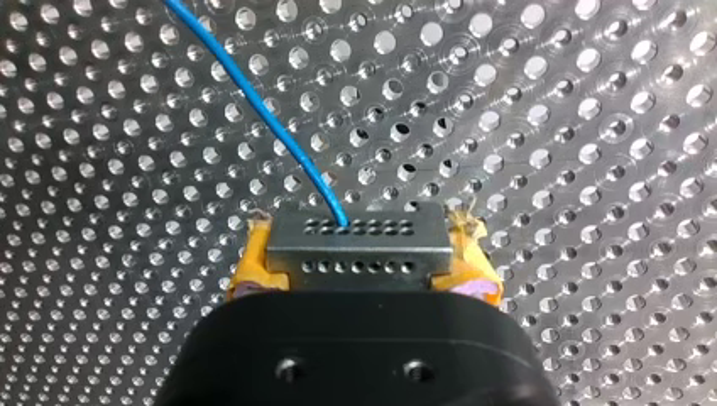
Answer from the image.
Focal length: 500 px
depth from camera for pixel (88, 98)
267 millimeters
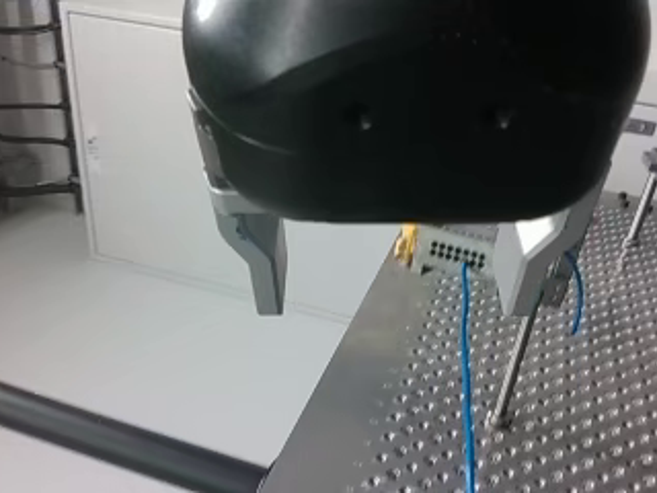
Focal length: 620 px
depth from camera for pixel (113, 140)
1627 millimeters
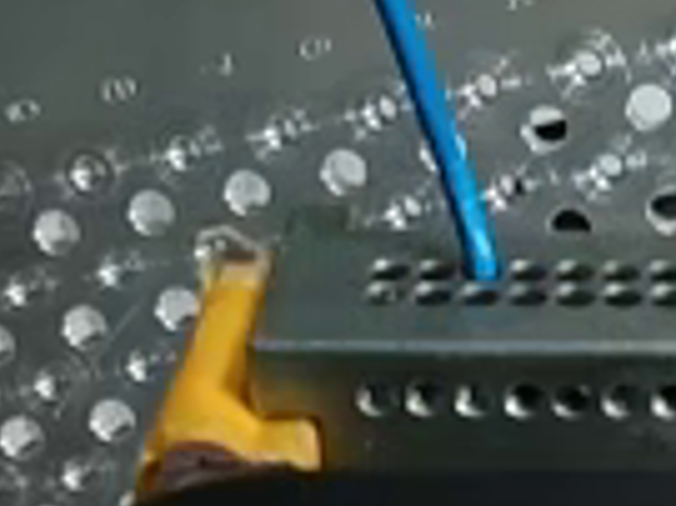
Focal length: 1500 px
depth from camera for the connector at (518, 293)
121 millimeters
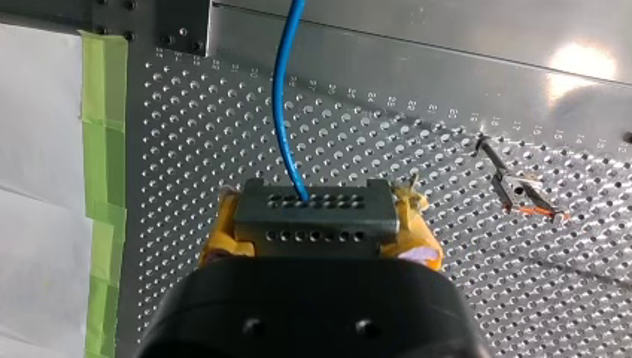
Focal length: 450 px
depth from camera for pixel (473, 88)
421 millimeters
